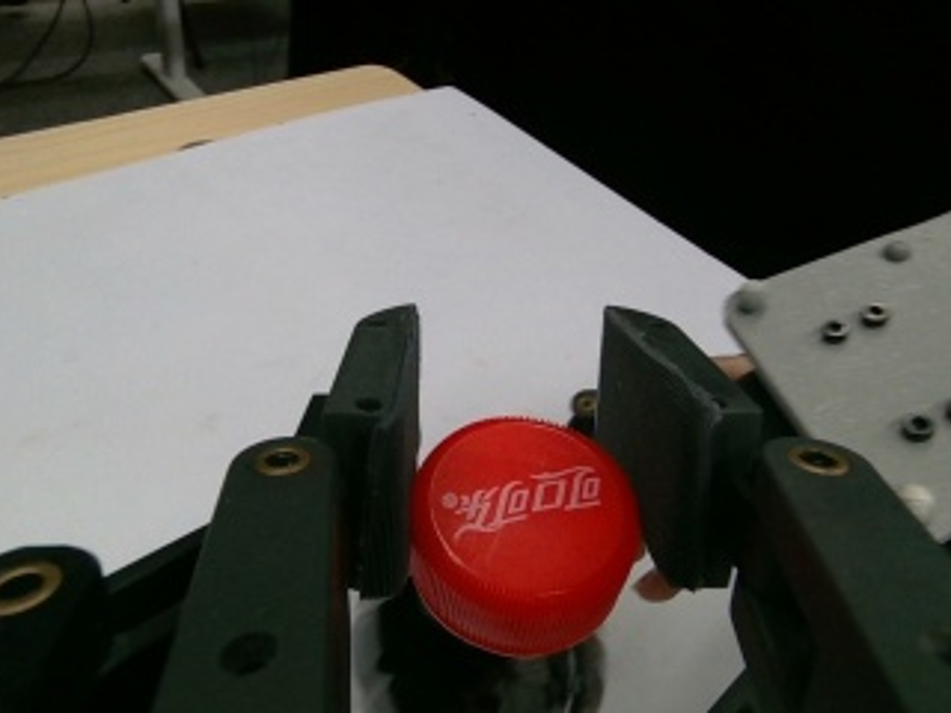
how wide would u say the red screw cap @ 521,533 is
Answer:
About 31 millimeters across.
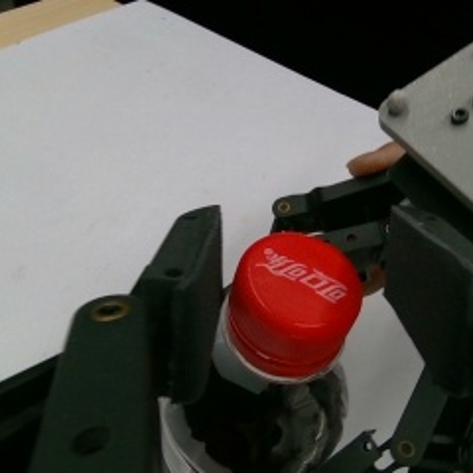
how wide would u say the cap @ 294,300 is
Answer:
About 31 millimeters across.
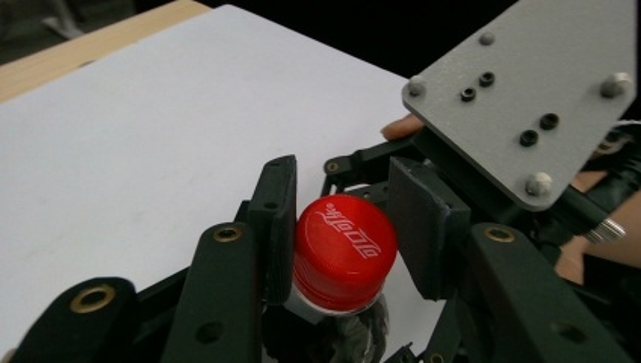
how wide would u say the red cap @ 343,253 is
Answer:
About 27 millimeters across.
